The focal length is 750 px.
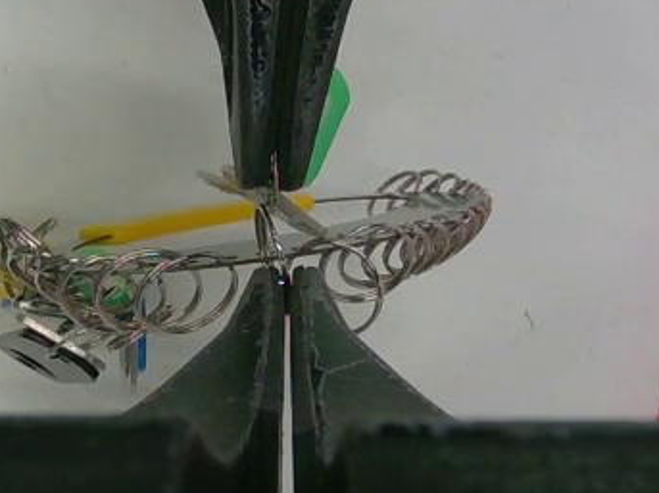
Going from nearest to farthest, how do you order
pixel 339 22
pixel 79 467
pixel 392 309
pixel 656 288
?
pixel 79 467 < pixel 339 22 < pixel 392 309 < pixel 656 288

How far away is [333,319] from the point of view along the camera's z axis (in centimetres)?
11.4

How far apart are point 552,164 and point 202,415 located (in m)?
0.31

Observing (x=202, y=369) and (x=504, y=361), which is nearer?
(x=202, y=369)

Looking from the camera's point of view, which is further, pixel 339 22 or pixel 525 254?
pixel 525 254

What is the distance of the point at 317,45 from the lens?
4.70 inches

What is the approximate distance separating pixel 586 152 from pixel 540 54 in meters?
0.05

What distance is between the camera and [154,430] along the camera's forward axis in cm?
3.3

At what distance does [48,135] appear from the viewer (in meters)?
0.25

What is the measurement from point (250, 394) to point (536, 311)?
28.5 centimetres

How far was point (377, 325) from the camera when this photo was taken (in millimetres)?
308

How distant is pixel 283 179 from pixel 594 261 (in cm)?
27.0

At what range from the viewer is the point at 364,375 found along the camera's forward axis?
0.302ft

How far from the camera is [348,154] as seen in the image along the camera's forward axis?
0.31m

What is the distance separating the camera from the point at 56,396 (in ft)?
0.80

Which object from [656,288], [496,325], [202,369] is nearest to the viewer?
[202,369]

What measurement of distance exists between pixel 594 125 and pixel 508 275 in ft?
0.32

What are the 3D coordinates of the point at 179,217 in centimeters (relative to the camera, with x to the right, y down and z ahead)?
(-5.4, -1.1, 26.8)

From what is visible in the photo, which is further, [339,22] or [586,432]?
[339,22]

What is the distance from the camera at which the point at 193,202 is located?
27.2 cm

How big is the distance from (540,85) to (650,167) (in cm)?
8.3

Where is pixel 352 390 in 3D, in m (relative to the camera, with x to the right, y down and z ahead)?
(0.003, 0.016, 0.087)

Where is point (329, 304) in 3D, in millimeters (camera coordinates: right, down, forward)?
(0, 9, 122)
